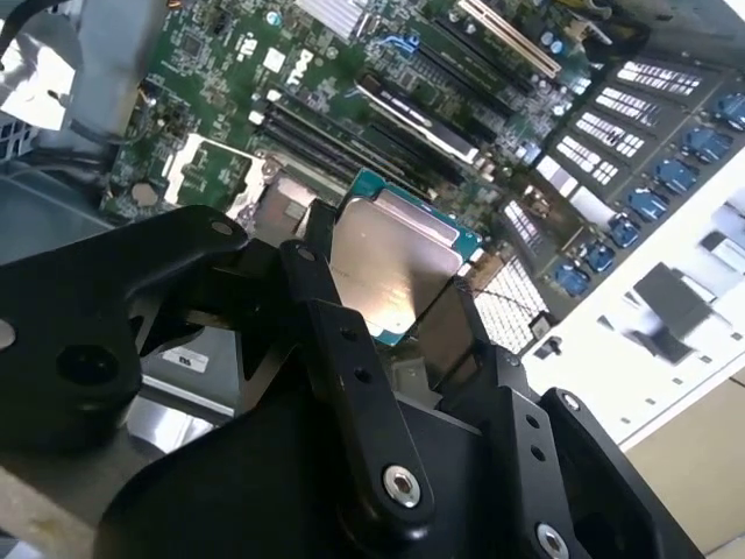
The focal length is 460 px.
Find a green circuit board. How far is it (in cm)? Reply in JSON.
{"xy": [234, 61], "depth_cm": 32.9}
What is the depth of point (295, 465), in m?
0.067
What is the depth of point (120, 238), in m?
0.086
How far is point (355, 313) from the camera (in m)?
0.095
